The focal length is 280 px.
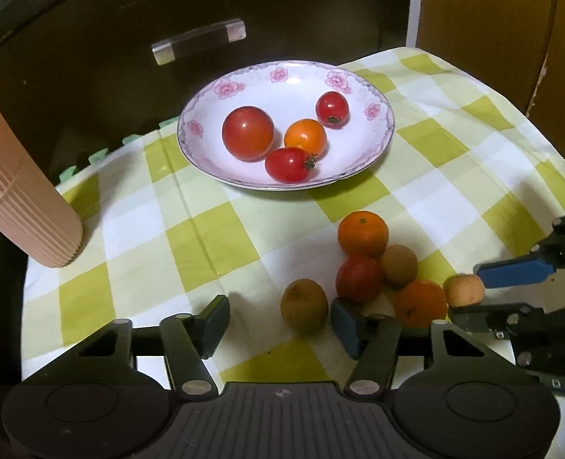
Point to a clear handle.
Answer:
(199, 41)

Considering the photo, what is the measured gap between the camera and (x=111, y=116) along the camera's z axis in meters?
0.252

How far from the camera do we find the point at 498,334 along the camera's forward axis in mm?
113

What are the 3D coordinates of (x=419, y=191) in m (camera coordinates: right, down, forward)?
(0.112, -0.031, 0.212)

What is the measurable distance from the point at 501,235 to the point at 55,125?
1.460ft

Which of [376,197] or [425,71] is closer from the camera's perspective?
[376,197]

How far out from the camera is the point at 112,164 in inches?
10.13

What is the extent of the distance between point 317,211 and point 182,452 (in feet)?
0.608

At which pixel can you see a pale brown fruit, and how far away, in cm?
(465,290), 14.6 cm

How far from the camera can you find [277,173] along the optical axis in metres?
0.198

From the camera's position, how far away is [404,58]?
31.4 cm

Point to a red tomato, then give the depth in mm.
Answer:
(358, 279), 157 mm

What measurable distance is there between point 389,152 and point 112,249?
0.253 meters

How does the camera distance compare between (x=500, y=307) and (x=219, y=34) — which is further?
(x=219, y=34)

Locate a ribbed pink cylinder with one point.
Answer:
(21,208)

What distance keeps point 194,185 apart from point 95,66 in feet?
0.557

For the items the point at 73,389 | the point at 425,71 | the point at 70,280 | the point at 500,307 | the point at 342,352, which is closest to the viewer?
the point at 73,389

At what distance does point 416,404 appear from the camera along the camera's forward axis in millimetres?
50

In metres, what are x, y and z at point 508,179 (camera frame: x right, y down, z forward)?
(0.220, -0.051, 0.210)

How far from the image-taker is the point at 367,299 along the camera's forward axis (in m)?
0.157

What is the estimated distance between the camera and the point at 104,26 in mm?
176

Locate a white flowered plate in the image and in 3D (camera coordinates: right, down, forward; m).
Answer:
[378, 140], at (0.075, -0.070, 0.206)
